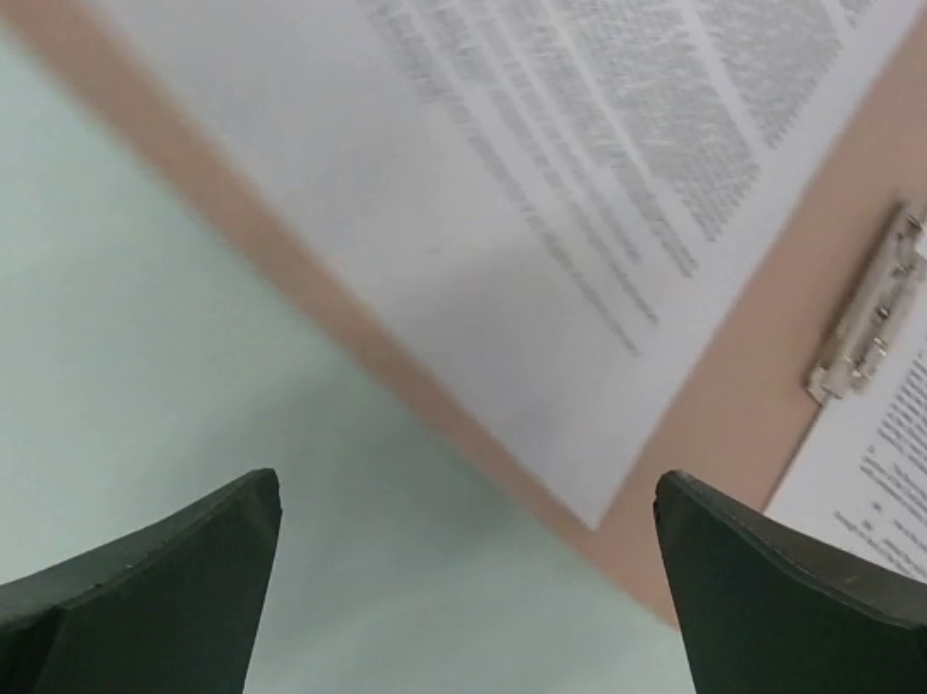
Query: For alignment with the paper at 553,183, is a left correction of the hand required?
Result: no
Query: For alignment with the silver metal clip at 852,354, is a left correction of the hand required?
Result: no
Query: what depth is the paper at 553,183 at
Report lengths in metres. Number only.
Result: 0.235
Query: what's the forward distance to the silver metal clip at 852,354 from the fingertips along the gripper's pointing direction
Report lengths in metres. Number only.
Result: 0.093
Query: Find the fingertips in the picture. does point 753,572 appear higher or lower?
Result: lower
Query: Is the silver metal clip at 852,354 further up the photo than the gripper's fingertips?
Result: yes
